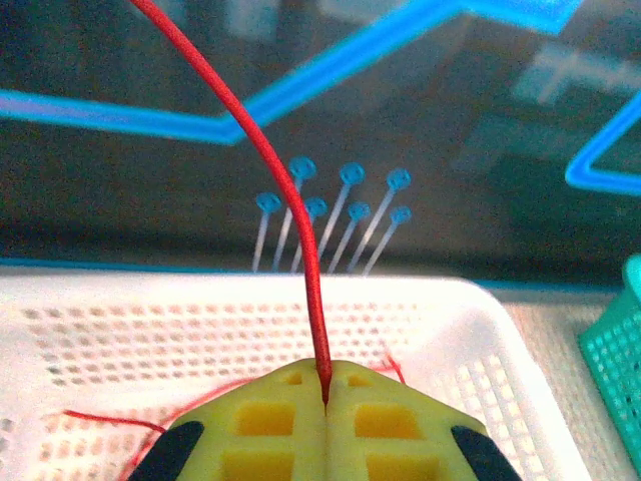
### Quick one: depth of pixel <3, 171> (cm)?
Approximately 25.1 centimeters.

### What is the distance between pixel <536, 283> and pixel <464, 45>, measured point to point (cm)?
It comes to 33.6 centimeters.

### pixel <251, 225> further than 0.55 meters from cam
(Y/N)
N.

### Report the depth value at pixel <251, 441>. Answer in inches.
2.3 inches, roughly.

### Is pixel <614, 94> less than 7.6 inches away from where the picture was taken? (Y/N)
N.

